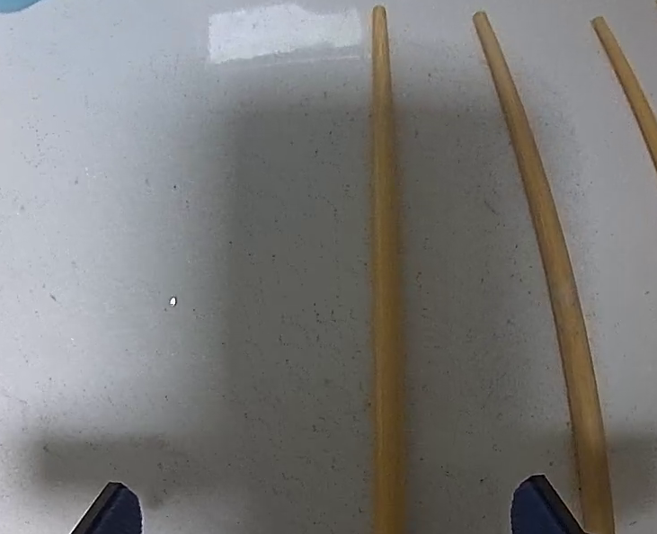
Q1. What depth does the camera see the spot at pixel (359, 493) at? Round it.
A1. 12cm

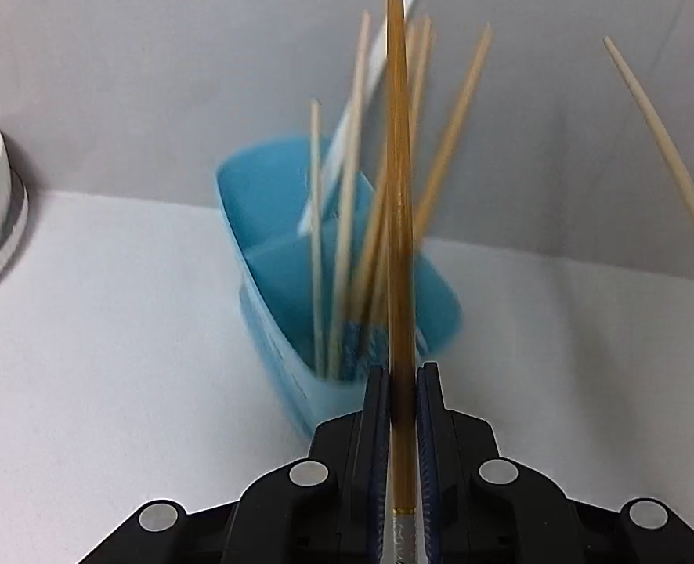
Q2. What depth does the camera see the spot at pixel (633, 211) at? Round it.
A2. 35cm

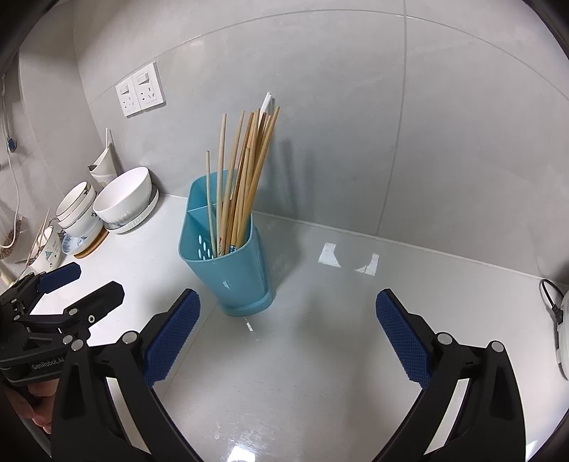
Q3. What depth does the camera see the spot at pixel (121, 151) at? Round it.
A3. 46cm

